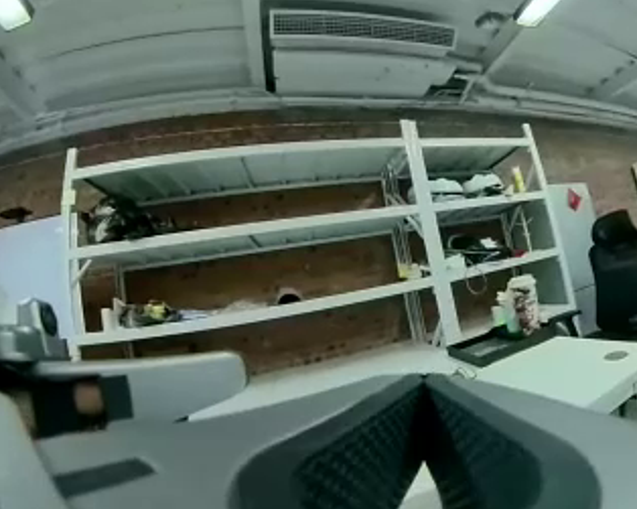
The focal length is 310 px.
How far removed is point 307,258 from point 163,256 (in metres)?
0.931

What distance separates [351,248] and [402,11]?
1.779 m

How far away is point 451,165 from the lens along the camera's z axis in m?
2.142

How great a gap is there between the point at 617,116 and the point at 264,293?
4409 mm

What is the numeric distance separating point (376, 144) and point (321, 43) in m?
0.848

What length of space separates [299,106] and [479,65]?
1580mm

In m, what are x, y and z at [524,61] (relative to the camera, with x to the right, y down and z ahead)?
(1.818, -1.866, 2.099)

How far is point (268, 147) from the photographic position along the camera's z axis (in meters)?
1.651

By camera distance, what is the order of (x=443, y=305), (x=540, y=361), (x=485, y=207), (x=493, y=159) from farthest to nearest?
(x=493, y=159) → (x=485, y=207) → (x=443, y=305) → (x=540, y=361)

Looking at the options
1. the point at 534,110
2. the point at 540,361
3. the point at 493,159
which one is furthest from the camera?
the point at 534,110

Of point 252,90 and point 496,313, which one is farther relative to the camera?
point 252,90

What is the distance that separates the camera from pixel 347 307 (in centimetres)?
219.8

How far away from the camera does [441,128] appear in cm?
243.7

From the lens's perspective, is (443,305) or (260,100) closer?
(443,305)

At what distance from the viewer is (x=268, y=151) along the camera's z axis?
1.649m

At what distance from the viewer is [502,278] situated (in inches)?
89.13

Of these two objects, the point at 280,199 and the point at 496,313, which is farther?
the point at 280,199

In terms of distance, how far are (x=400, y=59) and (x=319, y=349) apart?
211.9 cm

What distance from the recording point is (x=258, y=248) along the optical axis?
218.7 centimetres

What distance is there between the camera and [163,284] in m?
2.176

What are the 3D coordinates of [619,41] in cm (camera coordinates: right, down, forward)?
(266.1, -207.4, 152.2)

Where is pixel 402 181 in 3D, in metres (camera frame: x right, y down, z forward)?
(0.640, -0.578, 2.305)

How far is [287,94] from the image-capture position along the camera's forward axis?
226.3cm
